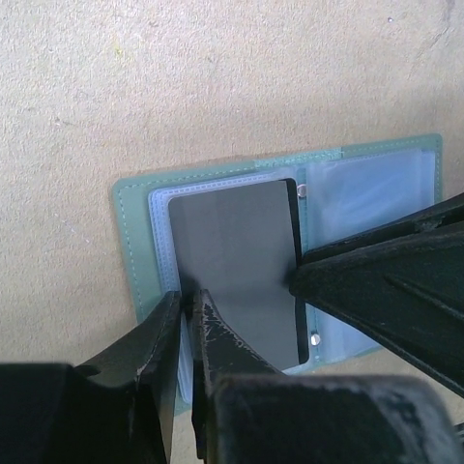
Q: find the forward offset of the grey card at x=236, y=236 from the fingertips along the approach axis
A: 24 mm more.
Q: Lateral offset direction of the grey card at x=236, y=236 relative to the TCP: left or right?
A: My answer: right.
